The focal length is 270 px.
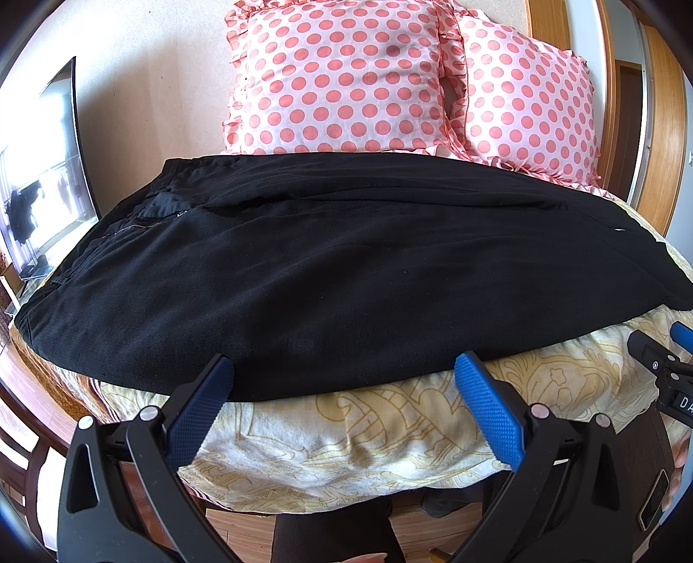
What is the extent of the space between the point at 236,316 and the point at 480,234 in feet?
0.64

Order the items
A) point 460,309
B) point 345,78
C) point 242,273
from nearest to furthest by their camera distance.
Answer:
point 460,309, point 242,273, point 345,78

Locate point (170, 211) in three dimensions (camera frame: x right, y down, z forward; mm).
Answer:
(-209, -85, 258)

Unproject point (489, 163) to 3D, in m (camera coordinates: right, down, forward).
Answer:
(0.272, -0.225, 0.414)

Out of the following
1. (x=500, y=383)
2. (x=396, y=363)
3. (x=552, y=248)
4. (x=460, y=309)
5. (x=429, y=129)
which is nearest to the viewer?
(x=500, y=383)

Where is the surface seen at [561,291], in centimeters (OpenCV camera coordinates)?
(15.1, 0.6, 14.1)

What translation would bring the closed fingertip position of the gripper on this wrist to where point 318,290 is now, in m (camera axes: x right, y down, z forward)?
(-0.014, -0.030, 0.013)

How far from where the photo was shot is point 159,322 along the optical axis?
0.12 metres

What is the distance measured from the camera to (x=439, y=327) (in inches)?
4.83

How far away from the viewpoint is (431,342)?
4.54 inches

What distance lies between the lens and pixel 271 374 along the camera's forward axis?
4.12 inches

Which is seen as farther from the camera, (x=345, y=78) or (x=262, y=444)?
(x=345, y=78)

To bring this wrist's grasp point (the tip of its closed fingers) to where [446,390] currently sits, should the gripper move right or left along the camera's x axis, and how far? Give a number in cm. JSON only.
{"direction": "right", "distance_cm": 4.4}

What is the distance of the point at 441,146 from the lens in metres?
0.41

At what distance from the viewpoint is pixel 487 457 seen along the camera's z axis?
98 mm

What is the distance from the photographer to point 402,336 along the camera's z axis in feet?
0.39

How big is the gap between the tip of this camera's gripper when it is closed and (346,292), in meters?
0.03

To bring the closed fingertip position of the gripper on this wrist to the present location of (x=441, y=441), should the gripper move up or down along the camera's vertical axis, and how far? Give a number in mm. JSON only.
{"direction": "down", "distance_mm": 30}

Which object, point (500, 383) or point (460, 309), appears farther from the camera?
point (460, 309)

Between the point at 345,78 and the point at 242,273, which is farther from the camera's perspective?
the point at 345,78

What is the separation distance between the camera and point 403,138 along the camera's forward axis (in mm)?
428

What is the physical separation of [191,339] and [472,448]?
14.1 centimetres

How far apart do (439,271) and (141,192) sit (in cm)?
47.2

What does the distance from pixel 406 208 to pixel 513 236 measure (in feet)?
0.34

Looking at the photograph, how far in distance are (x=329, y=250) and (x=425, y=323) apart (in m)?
0.08

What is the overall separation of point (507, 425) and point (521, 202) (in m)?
0.28

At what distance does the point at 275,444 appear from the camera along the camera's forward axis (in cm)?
9.5
